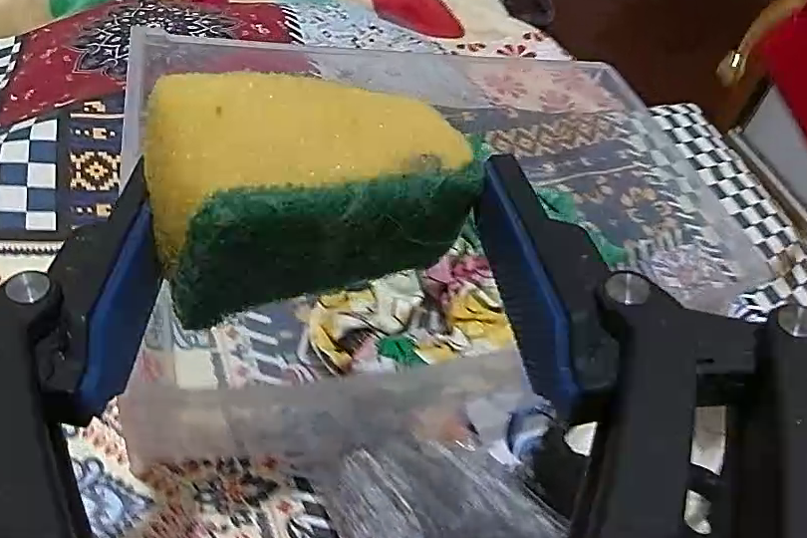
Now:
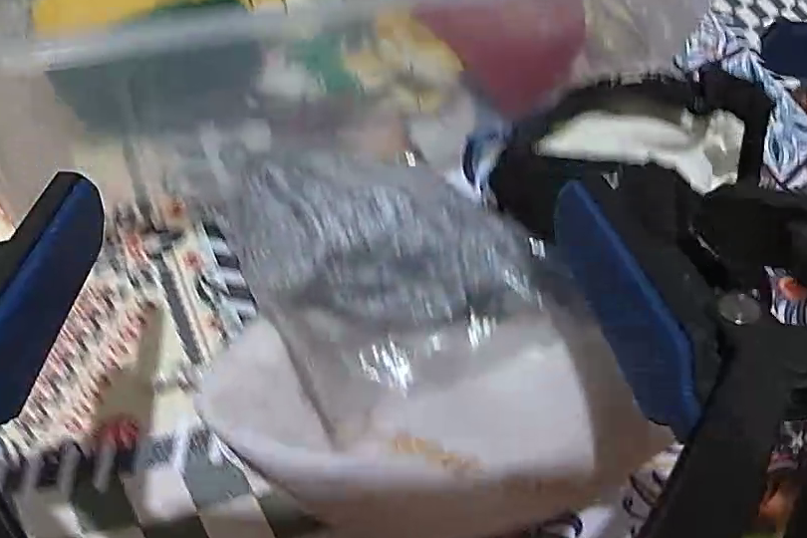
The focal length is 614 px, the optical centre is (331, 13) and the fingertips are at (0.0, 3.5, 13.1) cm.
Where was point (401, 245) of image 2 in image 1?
[478, 537]
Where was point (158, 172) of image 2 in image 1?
[255, 432]
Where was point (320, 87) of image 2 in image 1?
[394, 368]
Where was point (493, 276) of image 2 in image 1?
out of view
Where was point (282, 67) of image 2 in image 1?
[364, 357]
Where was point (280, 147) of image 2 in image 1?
[364, 426]
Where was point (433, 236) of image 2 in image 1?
[501, 531]
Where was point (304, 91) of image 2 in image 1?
[380, 370]
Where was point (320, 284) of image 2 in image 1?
out of view
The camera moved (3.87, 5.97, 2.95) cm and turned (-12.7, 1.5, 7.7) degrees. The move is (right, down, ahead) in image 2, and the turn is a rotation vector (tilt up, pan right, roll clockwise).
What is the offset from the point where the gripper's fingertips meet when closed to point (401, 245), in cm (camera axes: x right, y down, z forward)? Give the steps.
Same point in image 1: (478, 537)
Lens distortion: too large to triangulate
Depth ≈ 11.6 cm
Right of the camera ≈ 1.4 cm
Down from the camera ≈ 4.6 cm
From the fingertips = (right, down, depth) − fingertips = (1.4, 4.6, 11.6) − (0.0, 3.5, 13.1) = (1.4, 1.1, -1.5) cm
Between the fingers? yes
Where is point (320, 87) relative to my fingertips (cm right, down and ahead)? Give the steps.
Same point in image 1: (394, 368)
Lens distortion: too large to triangulate
Depth ≈ 15.6 cm
Right of the camera = (x − centre x) × depth / focal length = (320 − 331) × 15.6 / 614 = -0.3 cm
Down from the camera = (y − centre y) × depth / focal length = (87 − 13) × 15.6 / 614 = 1.9 cm
From the fingertips = (right, down, depth) − fingertips = (-0.3, 1.9, 15.6) − (0.0, 3.5, 13.1) = (-0.3, -1.6, 2.5) cm
Between the fingers? no
